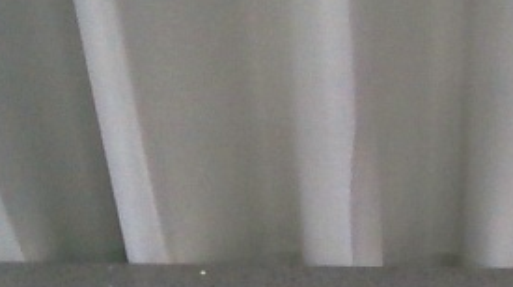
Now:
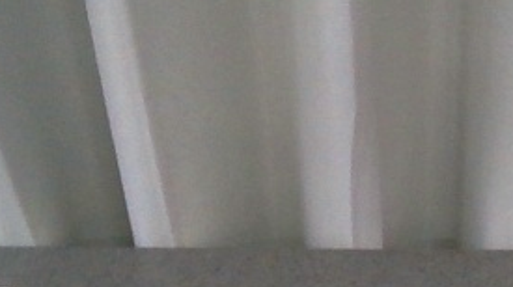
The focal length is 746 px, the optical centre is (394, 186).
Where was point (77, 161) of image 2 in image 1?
[68, 173]
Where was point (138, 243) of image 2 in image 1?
[131, 258]
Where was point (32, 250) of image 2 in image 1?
[22, 265]
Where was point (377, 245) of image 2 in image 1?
[377, 262]
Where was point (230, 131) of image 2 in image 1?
[226, 144]
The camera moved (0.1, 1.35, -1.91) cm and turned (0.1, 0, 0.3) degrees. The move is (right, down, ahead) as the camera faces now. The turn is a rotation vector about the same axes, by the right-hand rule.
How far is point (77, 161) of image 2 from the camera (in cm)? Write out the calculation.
In image 1: (68, 173)
Lens distortion: small
Corrected for the turn = (68, 173) rotated by (-0.1, 0, -0.3) degrees = (68, 176)
Shift in y = 176 − 161 = 15 px
Pixels from centre = 176 − 186 = -10 px
Depth = (focal length × move down − pixels from centre × move ahead) ÷ shift = (746 × 1.35 − (-10) × (-1.91)) ÷ 15 = (1007.1 − 19.1) ÷ 15 = 988 ÷ 15 = 65.9 cm
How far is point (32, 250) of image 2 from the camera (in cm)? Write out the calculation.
In image 1: (22, 265)
Lens distortion: small
Corrected for the turn = (22, 265) rotated by (-0.1, 0, -0.3) degrees = (22, 268)
Shift in y = 268 − 250 = 18 px
Pixels from centre = 268 − 186 = 82 px
Depth = (focal length × move down − pixels from centre × move ahead) ÷ shift = (746 × 1.35 − 82 × (-1.91)) ÷ 18 = (1007.1 − (-156.62)) ÷ 18 = 1163.72 ÷ 18 = 64.7 cm
